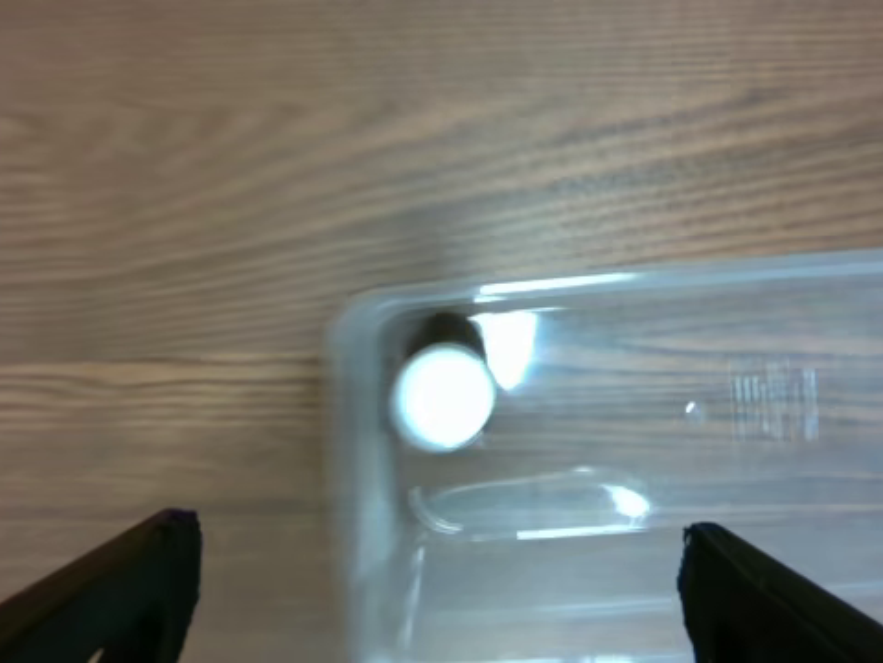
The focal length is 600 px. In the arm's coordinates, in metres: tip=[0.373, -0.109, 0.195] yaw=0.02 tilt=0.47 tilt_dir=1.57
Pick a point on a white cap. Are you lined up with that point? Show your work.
White cap: at (446, 393)
Where the gripper would land: (433, 449)
Offset right in the picture ≈ 0.003 m
Offset up in the picture ≈ 0.016 m
Picture right, in the arm's axes = (cos(yaw), sin(yaw)) = (cos(0.02), sin(0.02)) = (1.000, 0.020)
Picture up, in the arm's axes = (-sin(yaw), cos(yaw)) = (-0.020, 1.000)
Move = offset right × picture right + offset up × picture up = 0.003 × (1.000, 0.020) + 0.016 × (-0.020, 1.000) = (0.003, 0.016) m
New position = tip + move = (0.373, -0.109) + (0.003, 0.016) = (0.376, -0.093) m
Length of the move = √(0.003² + 0.016²) = 0.016 m
Lined up (within 0.02 m)? 0.016 < 0.02, so yes
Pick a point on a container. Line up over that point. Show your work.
Container: at (773, 396)
Where the gripper would land: (433, 449)
Offset right in the picture ≈ 0.167 m
Offset up in the picture ≈ 0.005 m
Picture right, in the arm's axes = (cos(yaw), sin(yaw)) = (cos(0.02), sin(0.02)) = (1.000, 0.020)
Picture up, in the arm's axes = (-sin(yaw), cos(yaw)) = (-0.020, 1.000)
Move = offset right × picture right + offset up × picture up = 0.167 × (1.000, 0.020) + 0.005 × (-0.020, 1.000) = (0.167, 0.008) m
New position = tip + move = (0.373, -0.109) + (0.167, 0.008) = (0.540, -0.101) m
Length of the move = √(0.167² + 0.008²) = 0.167 m
Already lined up (within 0.02 m)? 0.167 ≥ 0.02, so no
